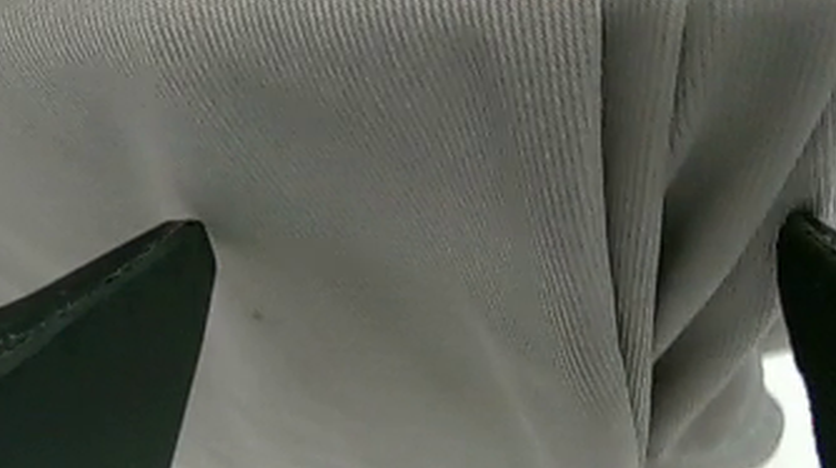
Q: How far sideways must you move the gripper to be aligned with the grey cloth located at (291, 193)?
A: 2.7 cm left
